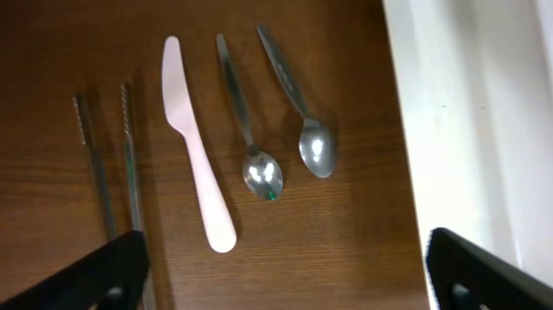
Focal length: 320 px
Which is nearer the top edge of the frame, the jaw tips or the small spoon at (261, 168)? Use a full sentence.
The small spoon at (261, 168) is nearer the top of the frame than the jaw tips.

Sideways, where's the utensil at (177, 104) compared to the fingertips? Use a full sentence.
For the fingers to line up with the utensil at (177, 104), the hand should shift 88 mm to the left.

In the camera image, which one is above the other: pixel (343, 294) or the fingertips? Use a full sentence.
The fingertips appear above pixel (343, 294) in the camera image.

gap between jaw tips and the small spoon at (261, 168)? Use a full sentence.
The small spoon at (261, 168) is located 146 mm from the end effector's fingertips.

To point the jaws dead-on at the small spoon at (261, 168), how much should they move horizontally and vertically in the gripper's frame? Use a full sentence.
Aligning the claw with the small spoon at (261, 168) in the gripper frame takes 20 mm to the left and 57 mm down.

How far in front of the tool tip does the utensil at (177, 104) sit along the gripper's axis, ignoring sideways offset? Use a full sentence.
Only counting the approach direction, the utensil at (177, 104) is forward of the fingertip plane by 166 mm.

